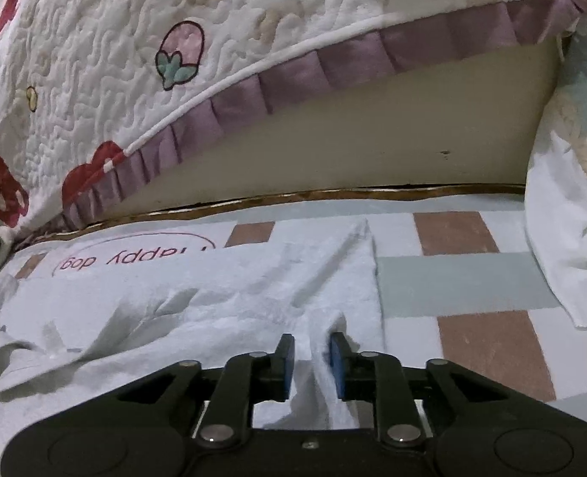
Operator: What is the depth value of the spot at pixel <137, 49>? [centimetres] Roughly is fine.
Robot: approximately 28cm
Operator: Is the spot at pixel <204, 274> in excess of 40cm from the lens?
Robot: no
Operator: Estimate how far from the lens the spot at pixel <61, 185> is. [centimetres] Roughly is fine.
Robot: approximately 40cm
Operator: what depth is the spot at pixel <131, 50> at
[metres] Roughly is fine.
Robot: approximately 0.28m
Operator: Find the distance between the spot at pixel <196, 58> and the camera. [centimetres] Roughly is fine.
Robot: approximately 28cm
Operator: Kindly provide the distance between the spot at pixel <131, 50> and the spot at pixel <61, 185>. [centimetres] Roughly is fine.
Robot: approximately 25cm
